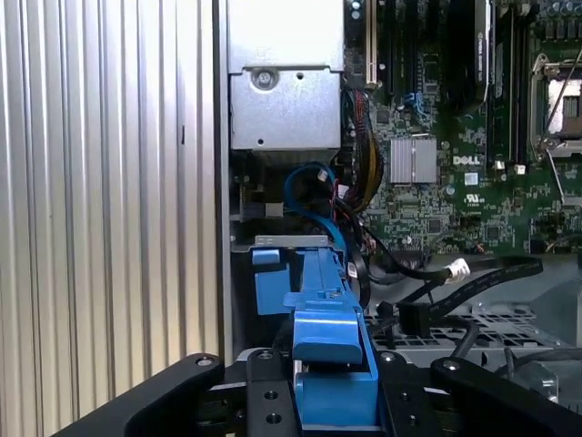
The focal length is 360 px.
<question>What distance separates pixel x=411, y=340 from pixel x=129, y=123?
1) 0.339 m
2) 0.599 m</question>
<answer>1</answer>
<question>What distance separates pixel x=271, y=378 from pixel x=15, y=411?
1) 0.248 m
2) 0.776 m
3) 0.140 m
4) 0.438 m</question>
<answer>4</answer>
<question>What distance separates pixel x=37, y=27 from pixel x=377, y=297?
1) 1.710 m
2) 0.443 m
3) 0.870 m</question>
<answer>2</answer>
